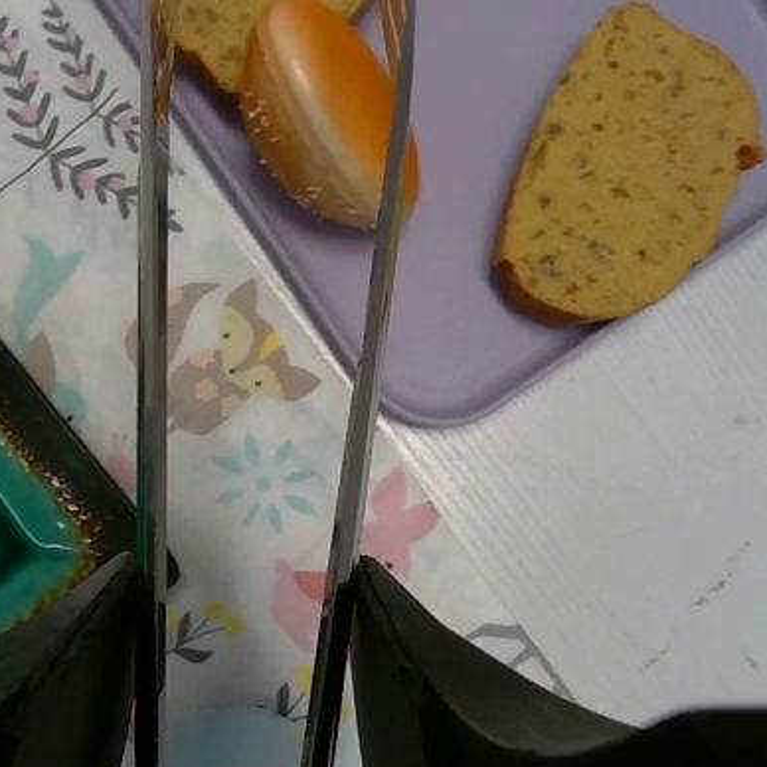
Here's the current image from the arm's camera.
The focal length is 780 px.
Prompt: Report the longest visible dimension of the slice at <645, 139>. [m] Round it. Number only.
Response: 0.11

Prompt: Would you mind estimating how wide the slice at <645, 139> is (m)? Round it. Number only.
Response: 0.08

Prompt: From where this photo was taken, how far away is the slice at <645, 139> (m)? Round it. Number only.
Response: 0.28

